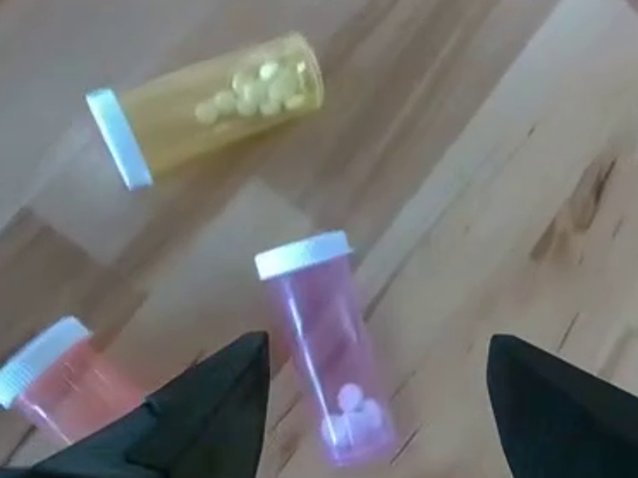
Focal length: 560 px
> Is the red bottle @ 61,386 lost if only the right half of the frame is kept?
yes
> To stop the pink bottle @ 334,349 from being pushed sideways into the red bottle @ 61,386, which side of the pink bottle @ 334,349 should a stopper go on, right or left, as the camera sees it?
left
